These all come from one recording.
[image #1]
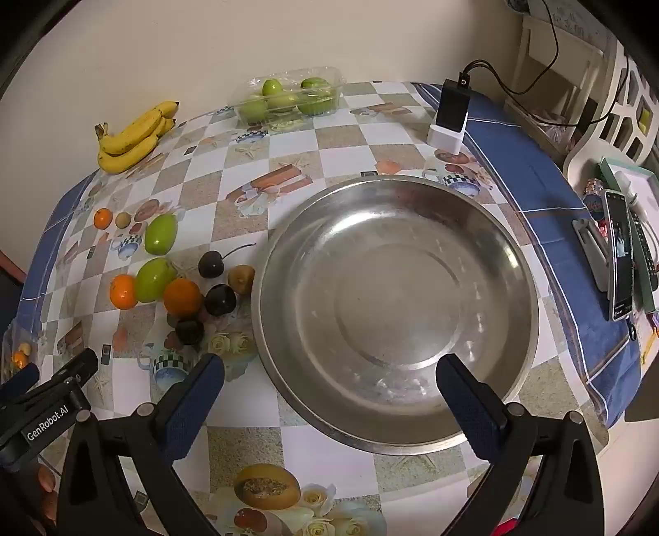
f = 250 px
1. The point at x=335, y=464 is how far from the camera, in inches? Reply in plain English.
The point at x=335, y=464 sits 5.9 inches from the camera.
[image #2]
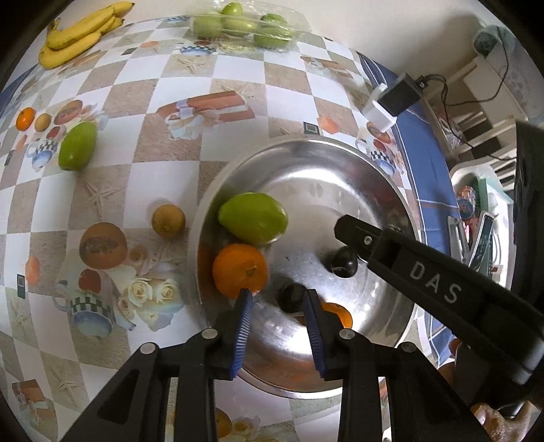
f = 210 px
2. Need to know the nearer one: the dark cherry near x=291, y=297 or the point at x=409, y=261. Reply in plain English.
Of the dark cherry near x=291, y=297 and the point at x=409, y=261, the camera is closer to the point at x=409, y=261.
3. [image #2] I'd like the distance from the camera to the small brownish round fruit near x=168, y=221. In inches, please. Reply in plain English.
The camera sees the small brownish round fruit near x=168, y=221 at a depth of 5.3 inches.
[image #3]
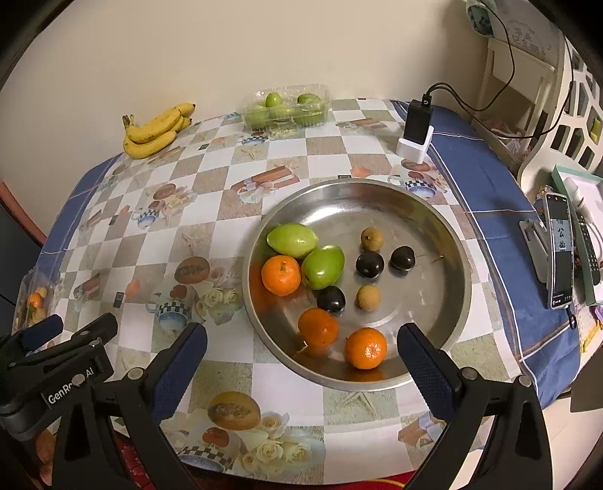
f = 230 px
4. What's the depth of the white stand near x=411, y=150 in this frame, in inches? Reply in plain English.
The camera sees the white stand near x=411, y=150 at a depth of 12.6 inches.
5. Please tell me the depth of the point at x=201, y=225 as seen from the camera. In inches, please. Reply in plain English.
From where the picture was taken, the point at x=201, y=225 is about 12.1 inches away.
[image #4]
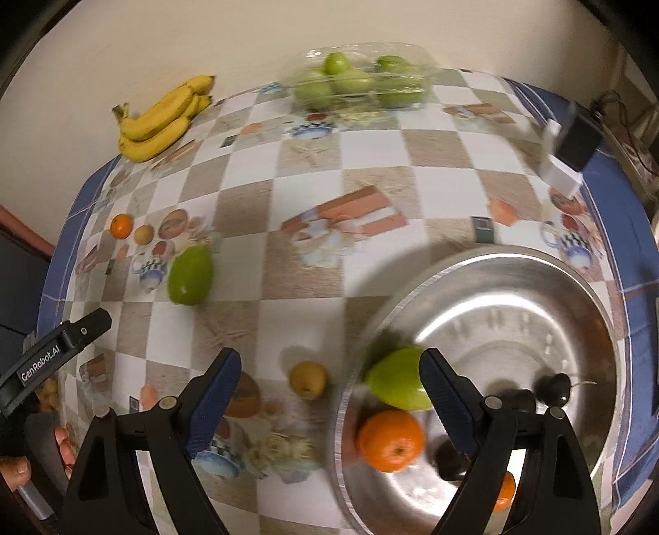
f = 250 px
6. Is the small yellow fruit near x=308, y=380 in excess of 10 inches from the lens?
no
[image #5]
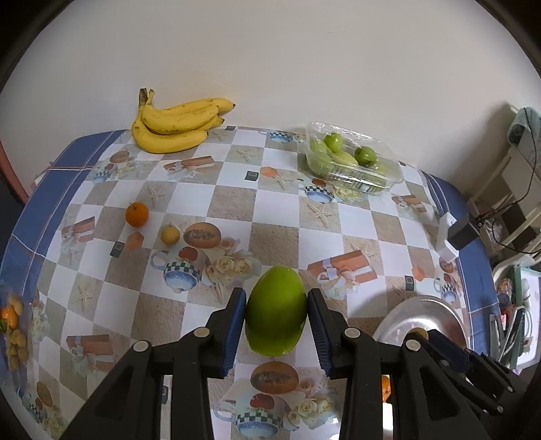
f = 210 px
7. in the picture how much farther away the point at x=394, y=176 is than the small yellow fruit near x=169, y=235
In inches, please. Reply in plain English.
The point at x=394, y=176 is more remote from the camera than the small yellow fruit near x=169, y=235 by 3.0 inches.
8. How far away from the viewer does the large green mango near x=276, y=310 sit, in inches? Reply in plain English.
From where the picture was taken, the large green mango near x=276, y=310 is about 4.2 inches away.
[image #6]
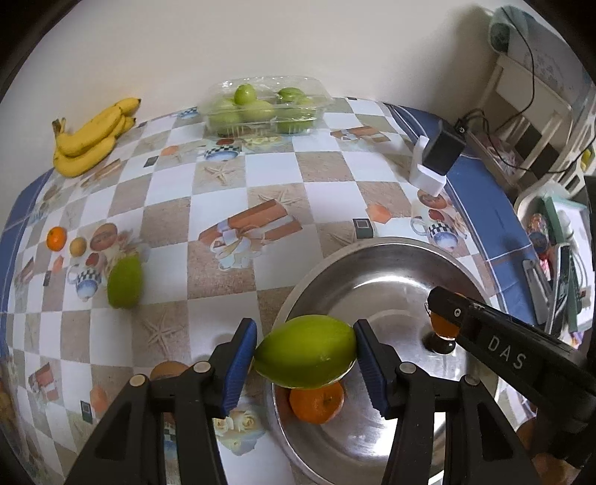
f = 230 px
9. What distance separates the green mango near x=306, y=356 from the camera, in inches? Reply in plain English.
The picture puts the green mango near x=306, y=356 at a depth of 3.7 inches.
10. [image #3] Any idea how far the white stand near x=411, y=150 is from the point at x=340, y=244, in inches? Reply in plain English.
Measured in 3D, the distance from the white stand near x=411, y=150 to the point at x=340, y=244 is 8.6 inches.
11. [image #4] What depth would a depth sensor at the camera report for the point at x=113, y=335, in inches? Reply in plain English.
Along the camera's viewing axis, the point at x=113, y=335 is 8.7 inches out.
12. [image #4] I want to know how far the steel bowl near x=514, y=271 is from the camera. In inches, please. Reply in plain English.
The steel bowl near x=514, y=271 is at a depth of 5.6 inches.
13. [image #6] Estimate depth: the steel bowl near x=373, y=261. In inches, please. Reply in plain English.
The steel bowl near x=373, y=261 lies at roughly 7.9 inches from the camera.
